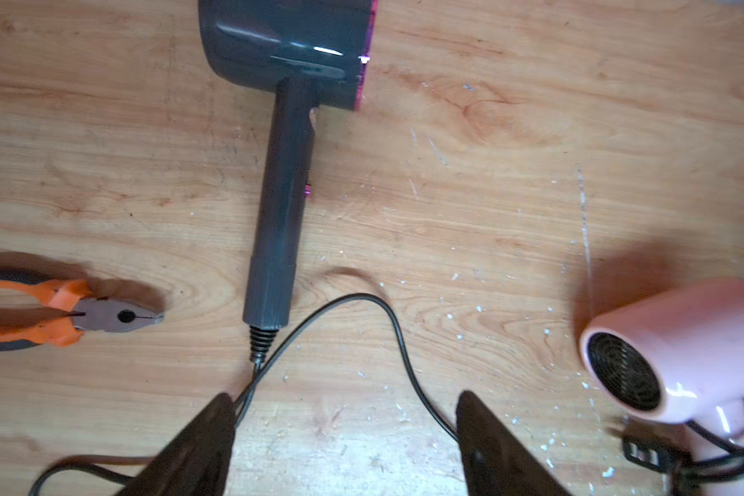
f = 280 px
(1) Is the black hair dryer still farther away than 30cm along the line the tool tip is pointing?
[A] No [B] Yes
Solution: [A]
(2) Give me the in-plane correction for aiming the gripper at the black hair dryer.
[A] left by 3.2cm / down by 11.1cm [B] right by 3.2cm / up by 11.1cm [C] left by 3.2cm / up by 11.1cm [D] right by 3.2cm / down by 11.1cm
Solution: [C]
